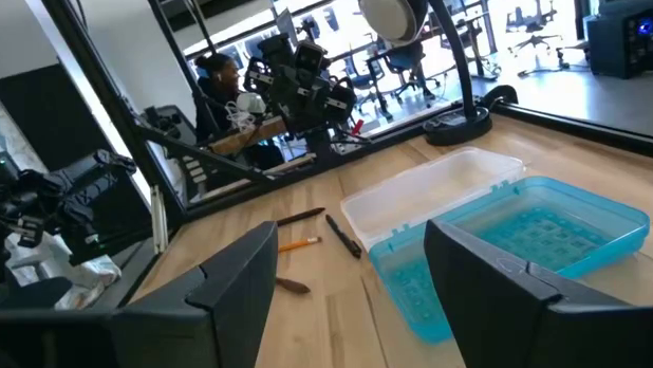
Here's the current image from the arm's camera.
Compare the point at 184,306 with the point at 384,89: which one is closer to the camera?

The point at 184,306

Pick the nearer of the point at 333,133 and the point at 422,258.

The point at 422,258

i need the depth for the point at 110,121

About 69.8 cm

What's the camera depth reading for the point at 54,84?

About 242.6 cm

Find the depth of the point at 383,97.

About 417.5 cm

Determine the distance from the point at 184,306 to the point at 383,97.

About 431.5 cm

